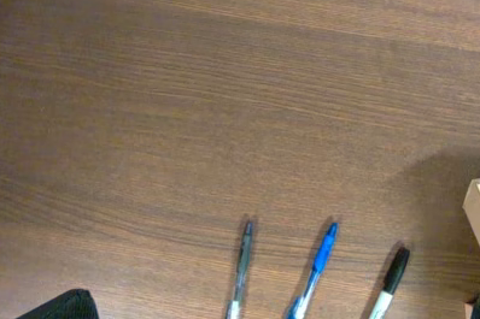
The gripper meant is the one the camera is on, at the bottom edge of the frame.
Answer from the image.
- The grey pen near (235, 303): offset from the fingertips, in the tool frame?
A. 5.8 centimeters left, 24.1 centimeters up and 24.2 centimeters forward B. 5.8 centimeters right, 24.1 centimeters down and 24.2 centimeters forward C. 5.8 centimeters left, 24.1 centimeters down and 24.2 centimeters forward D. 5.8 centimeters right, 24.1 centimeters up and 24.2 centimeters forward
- C. 5.8 centimeters left, 24.1 centimeters down and 24.2 centimeters forward
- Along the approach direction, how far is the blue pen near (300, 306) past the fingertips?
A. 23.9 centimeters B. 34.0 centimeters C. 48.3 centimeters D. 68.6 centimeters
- A. 23.9 centimeters
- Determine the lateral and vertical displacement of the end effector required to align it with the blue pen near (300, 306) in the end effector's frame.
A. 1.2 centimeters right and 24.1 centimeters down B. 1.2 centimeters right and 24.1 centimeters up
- A. 1.2 centimeters right and 24.1 centimeters down
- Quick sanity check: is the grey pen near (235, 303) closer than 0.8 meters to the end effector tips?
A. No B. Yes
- B. Yes
